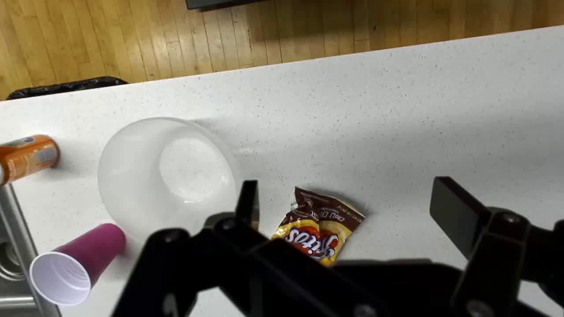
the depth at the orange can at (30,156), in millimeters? 484 millimeters
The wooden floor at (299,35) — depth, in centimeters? 130.9 centimeters
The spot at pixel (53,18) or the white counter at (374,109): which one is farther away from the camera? The spot at pixel (53,18)
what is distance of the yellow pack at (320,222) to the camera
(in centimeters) 50.7 centimeters
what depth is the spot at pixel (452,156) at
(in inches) 19.1 inches
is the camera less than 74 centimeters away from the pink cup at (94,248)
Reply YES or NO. YES
